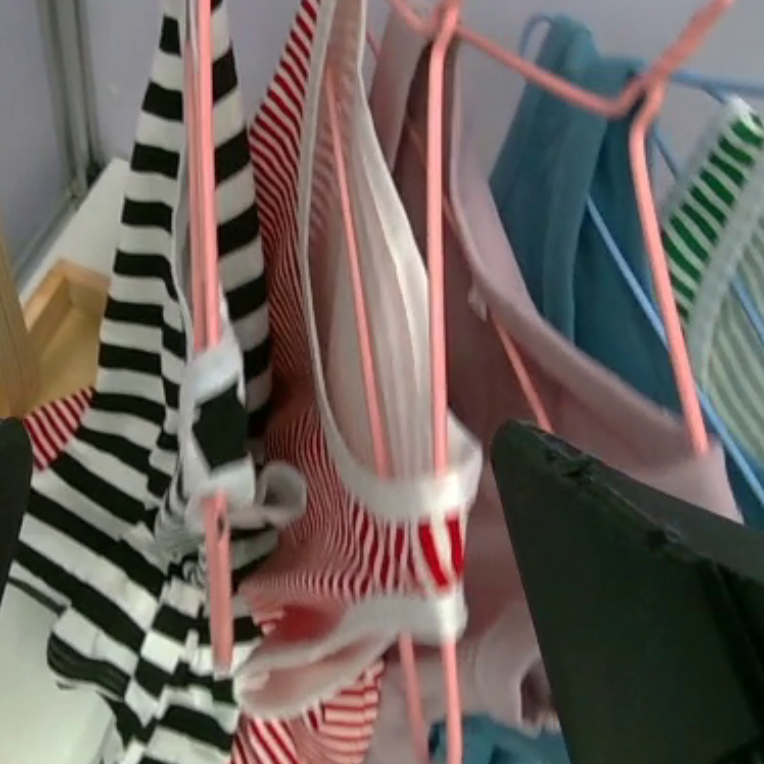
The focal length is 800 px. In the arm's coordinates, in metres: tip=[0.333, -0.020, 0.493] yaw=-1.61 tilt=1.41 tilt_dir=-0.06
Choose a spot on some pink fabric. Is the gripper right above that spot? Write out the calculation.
Pink fabric: at (599, 415)
Going straight down, the gripper lands at: (180, 716)
Gap right in the image ≈ 0.127 m
Gap up in the image ≈ 0.061 m
Image right, in the arm's axes = (cos(yaw), sin(yaw)) = (cos(-1.61), sin(-1.61)) = (-0.039, -0.999)
Image up, in the arm's axes = (-sin(yaw), cos(yaw)) = (0.999, -0.039)
Move = gap right * image right + gap up * image up = 0.127 * (-0.039, -0.999) + 0.061 * (0.999, -0.039) = (0.056, -0.129) m
Goal = tip + move = (0.333, -0.020) + (0.056, -0.129) = (0.389, -0.149) m
Length of the move = sqrt(0.056^2 + (-0.129)^2) = 0.141 m
Lined up (within 0.02 m)? 0.141 >= 0.02, so no
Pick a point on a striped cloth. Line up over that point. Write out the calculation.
Striped cloth: at (746, 221)
Going straight down, the gripper lands at: (180, 716)
Gap right in the image ≈ 0.223 m
Gap up in the image ≈ 0.167 m
Image right, in the arm's axes = (cos(yaw), sin(yaw)) = (cos(-1.61), sin(-1.61)) = (-0.039, -0.999)
Image up, in the arm's axes = (-sin(yaw), cos(yaw)) = (0.999, -0.039)
Move = gap right * image right + gap up * image up = 0.223 * (-0.039, -0.999) + 0.167 * (0.999, -0.039) = (0.158, -0.229) m
Goal = tip + move = (0.333, -0.020) + (0.158, -0.229) = (0.491, -0.249) m
Length of the move = sqrt(0.158^2 + (-0.229)^2) = 0.278 m
Lined up before the move (within 0.02 m)? 0.278 >= 0.02, so no
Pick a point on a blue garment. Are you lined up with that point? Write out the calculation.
Blue garment: at (564, 156)
Going straight down, the gripper lands at: (180, 716)
Gap right in the image ≈ 0.146 m
Gap up in the image ≈ 0.199 m
Image right, in the arm's axes = (cos(yaw), sin(yaw)) = (cos(-1.61), sin(-1.61)) = (-0.039, -0.999)
Image up, in the arm's axes = (-sin(yaw), cos(yaw)) = (0.999, -0.039)
Move = gap right * image right + gap up * image up = 0.146 * (-0.039, -0.999) + 0.199 * (0.999, -0.039) = (0.193, -0.154) m
Goal = tip + move = (0.333, -0.020) + (0.193, -0.154) = (0.526, -0.174) m
Length of the move = sqrt(0.193^2 + (-0.154)^2) = 0.247 m
Lined up (within 0.02 m)? 0.247 >= 0.02, so no
